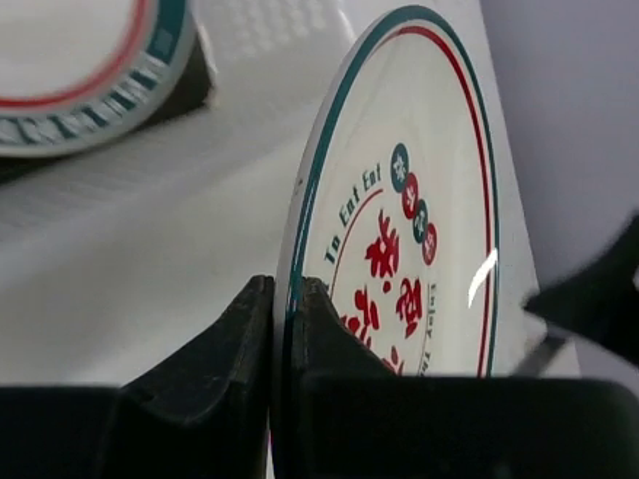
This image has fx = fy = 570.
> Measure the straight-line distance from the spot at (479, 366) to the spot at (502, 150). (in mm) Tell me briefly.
Roughly 459 millimetres.
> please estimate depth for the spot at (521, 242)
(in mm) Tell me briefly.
Somewhere near 702 millimetres.
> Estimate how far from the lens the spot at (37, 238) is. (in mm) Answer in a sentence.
That's 296 millimetres.
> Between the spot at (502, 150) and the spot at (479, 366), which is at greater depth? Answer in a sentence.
It would be the spot at (502, 150).
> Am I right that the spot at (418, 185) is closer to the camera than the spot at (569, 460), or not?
no
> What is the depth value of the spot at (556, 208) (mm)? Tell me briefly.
Roughly 745 millimetres.
